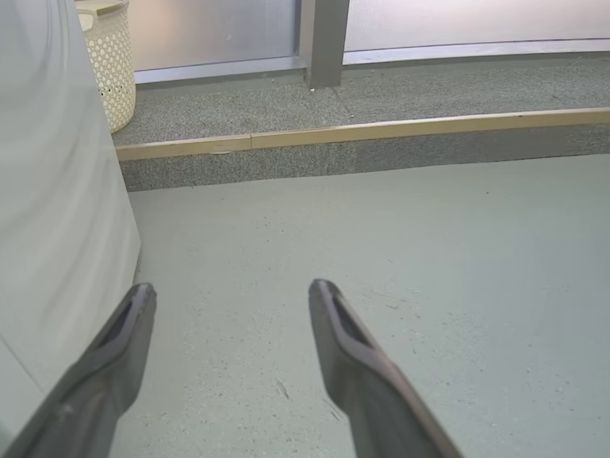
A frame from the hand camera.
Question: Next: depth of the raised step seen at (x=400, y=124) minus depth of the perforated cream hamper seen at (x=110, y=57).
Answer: ~8.3 in.

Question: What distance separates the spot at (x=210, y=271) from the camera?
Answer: ~28.5 in.

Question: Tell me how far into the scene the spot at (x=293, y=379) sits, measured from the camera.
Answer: ~22.5 in.

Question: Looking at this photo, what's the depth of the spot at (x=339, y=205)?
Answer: ~36.0 in.

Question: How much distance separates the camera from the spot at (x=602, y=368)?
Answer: ~25.0 in.

